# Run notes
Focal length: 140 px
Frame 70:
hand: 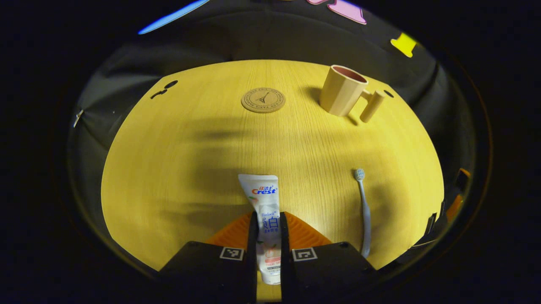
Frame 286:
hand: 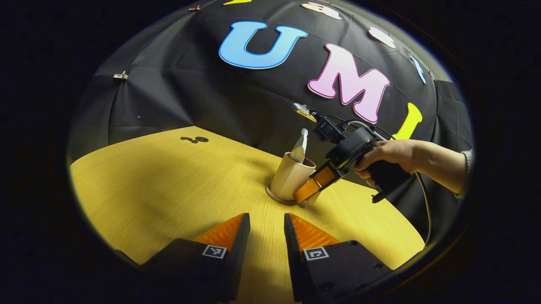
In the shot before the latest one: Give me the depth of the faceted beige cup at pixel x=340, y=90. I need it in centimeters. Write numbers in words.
Twenty centimetres.
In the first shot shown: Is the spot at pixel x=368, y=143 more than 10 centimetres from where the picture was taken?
Yes.
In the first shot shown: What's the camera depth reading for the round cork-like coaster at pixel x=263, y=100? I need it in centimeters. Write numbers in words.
Twenty-six centimetres.
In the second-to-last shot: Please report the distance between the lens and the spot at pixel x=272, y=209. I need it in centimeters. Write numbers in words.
Twelve centimetres.
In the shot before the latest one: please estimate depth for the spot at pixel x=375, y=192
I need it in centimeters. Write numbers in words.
Seventeen centimetres.
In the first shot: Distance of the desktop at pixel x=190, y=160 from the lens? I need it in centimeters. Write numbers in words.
Nineteen centimetres.
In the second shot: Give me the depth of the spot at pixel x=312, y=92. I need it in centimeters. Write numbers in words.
Forty-four centimetres.
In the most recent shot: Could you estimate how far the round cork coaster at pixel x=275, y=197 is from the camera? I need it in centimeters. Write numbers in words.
Twenty-nine centimetres.
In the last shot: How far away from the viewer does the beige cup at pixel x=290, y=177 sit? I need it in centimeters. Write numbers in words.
Twenty-seven centimetres.
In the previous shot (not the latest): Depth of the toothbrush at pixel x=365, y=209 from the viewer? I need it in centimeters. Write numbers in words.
Fifteen centimetres.
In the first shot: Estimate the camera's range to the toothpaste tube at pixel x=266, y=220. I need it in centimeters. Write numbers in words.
Twelve centimetres.
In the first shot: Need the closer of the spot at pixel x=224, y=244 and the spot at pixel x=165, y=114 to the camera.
The spot at pixel x=224, y=244.
